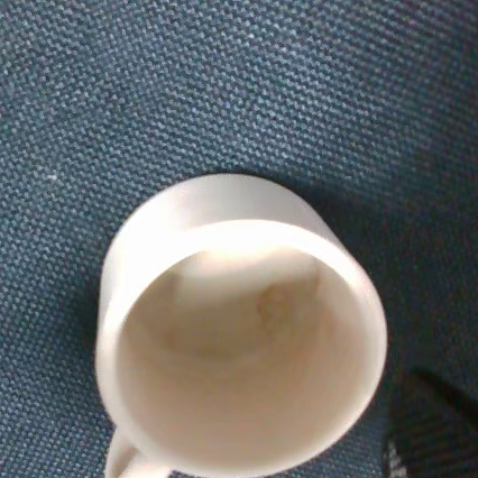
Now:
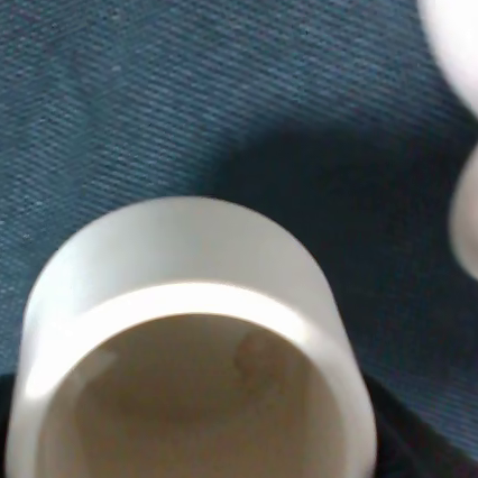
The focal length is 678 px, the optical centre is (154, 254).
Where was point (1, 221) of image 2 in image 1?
out of view
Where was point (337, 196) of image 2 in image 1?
out of view
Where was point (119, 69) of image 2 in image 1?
out of view
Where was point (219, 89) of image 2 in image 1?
out of view
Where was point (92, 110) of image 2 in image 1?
out of view
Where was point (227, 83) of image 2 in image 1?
out of view
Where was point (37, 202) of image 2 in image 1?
out of view
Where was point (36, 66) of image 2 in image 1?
out of view
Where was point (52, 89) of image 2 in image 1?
out of view
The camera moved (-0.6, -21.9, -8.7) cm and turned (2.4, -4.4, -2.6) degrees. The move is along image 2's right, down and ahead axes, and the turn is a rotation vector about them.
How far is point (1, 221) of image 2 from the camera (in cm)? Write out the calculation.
Same point in image 1: out of view, so can't triangulate
Depth by eye ≈ 16.6 cm
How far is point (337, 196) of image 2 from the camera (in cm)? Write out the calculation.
Same point in image 1: out of view, so can't triangulate
Depth by eye ≈ 16.1 cm
